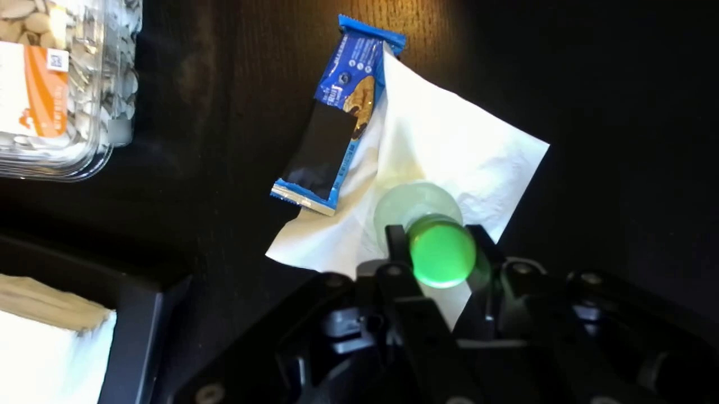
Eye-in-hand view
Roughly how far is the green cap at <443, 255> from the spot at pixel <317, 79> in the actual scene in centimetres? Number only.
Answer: 21
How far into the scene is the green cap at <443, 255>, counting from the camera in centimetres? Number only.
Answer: 15
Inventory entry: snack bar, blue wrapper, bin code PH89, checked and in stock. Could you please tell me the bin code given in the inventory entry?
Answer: The bin code given is PH89.
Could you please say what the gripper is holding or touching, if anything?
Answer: The gripper appears to be holding an item with a round, bright green top.
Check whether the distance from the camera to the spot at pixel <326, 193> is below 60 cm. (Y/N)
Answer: Y
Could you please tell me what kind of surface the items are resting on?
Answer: They are resting on a dark brown, nearly black surface that looks like wood.
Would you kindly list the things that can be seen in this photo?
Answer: There is a clear plastic container with an orange and white label, a blue snack wrapper, a white napkin, an item with a round green top, and a dark tray or box edge with something white and tan inside.
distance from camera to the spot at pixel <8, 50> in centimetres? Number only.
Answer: 24
